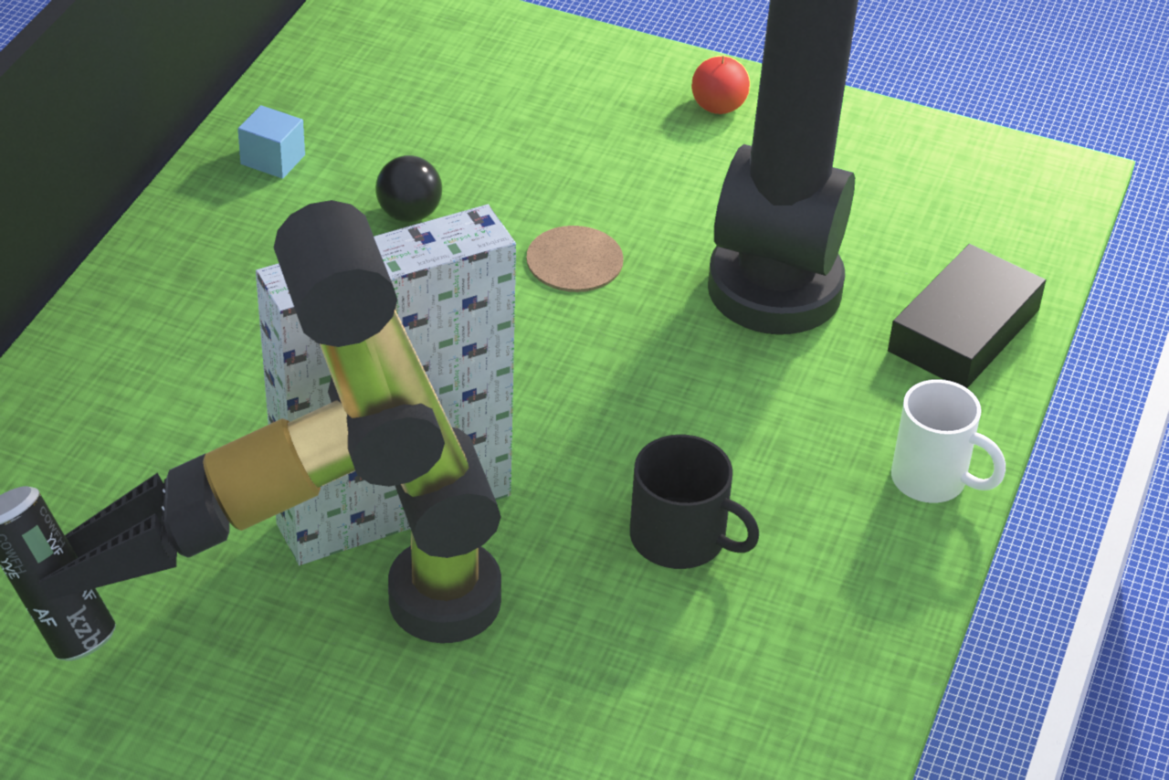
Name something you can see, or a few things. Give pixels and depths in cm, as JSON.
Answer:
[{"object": "block", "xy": [271, 142], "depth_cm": 234.4}, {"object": "mug", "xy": [941, 443], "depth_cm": 202.7}]

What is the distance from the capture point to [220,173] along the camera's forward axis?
2374 millimetres

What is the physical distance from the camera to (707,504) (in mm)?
1961

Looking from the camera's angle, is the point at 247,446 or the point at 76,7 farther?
the point at 76,7

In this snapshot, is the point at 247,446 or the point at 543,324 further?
the point at 543,324

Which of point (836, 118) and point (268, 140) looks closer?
point (836, 118)

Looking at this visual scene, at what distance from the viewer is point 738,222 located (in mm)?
2170

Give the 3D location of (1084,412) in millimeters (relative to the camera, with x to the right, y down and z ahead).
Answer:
(661, 30, 3078)

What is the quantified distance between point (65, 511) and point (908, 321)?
794 mm

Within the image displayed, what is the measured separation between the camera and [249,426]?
2.116 m

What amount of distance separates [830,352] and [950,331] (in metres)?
0.115

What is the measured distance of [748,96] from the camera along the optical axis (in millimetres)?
2501

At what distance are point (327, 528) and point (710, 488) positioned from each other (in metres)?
0.336

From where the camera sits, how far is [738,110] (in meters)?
2.483

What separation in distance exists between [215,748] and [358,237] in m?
0.459

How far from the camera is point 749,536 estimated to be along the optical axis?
197.7 cm

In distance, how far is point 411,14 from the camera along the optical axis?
2.587m

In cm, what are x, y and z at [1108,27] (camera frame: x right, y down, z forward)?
(83.6, -57.8, 371.2)
